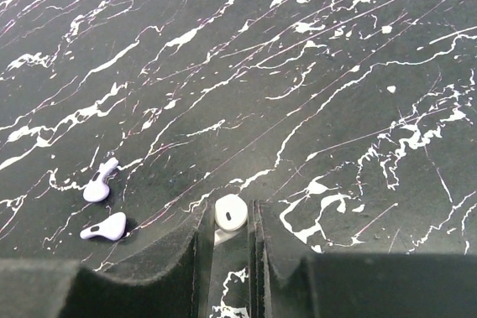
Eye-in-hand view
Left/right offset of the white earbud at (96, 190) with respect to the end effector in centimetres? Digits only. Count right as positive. -8.8
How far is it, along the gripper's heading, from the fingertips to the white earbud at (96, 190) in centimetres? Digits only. 4.1
